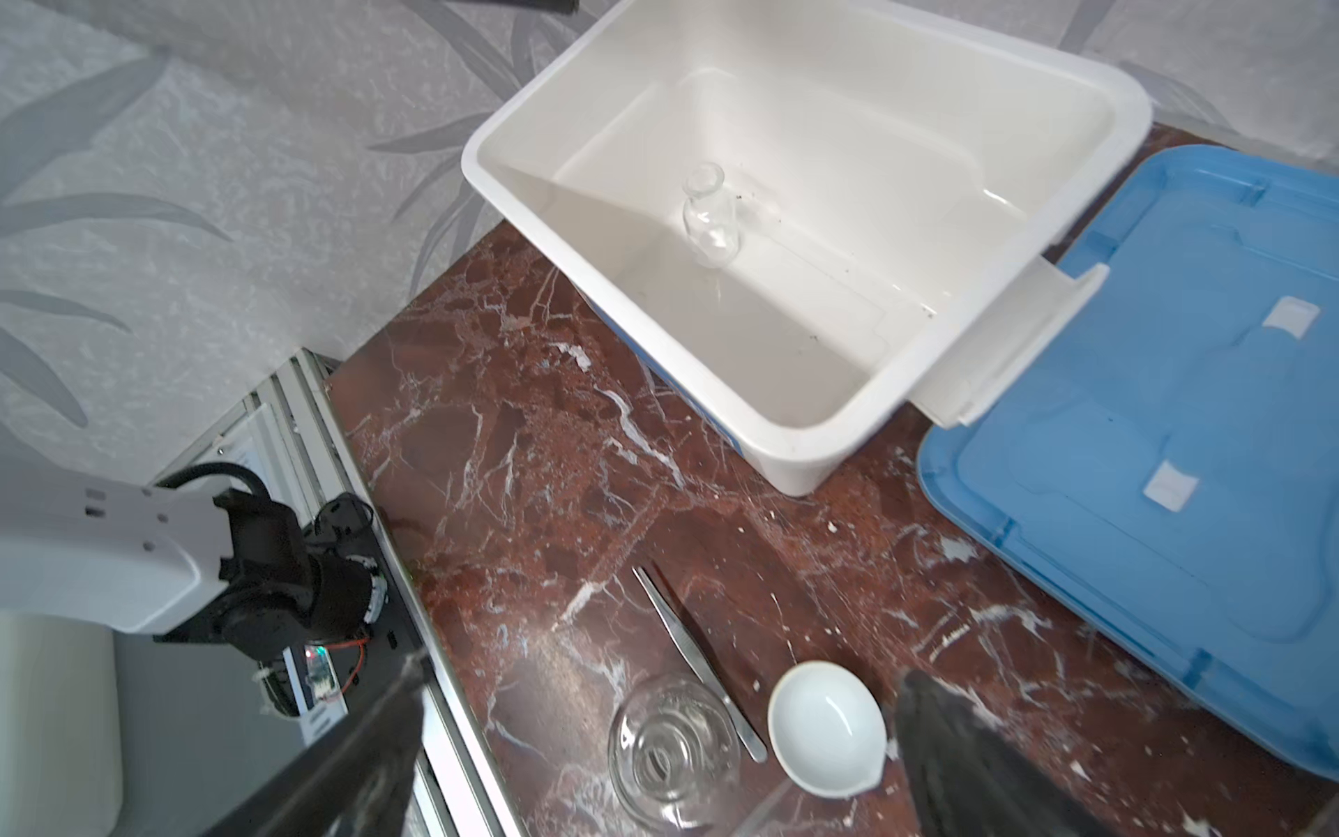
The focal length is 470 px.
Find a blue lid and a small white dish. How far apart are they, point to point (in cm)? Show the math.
Blue lid: at (1146, 475), depth ≈ 29.6 cm
Small white dish: at (825, 719), depth ≈ 28.8 cm
Difference across the image ≈ 24.8 cm
Depth difference = 29.6 − 28.8 = 0.8 cm
Straight-line distance = √(difference across the image² + depth difference²) = √(24.8² + 0.8²) = 24.8 cm
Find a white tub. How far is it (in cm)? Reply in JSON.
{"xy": [913, 144], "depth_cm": 30.2}
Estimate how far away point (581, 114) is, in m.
0.367
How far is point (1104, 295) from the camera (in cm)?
34.0
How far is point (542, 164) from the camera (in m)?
0.369
